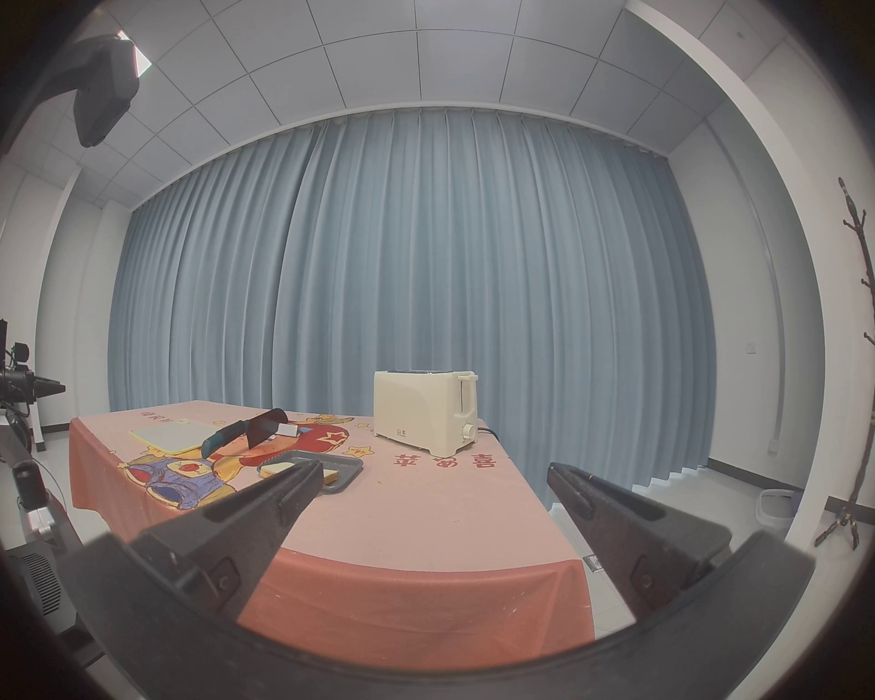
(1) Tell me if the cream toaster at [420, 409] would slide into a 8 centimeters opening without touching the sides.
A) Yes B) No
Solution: B)
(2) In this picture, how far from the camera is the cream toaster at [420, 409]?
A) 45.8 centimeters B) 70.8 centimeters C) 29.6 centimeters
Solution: A)
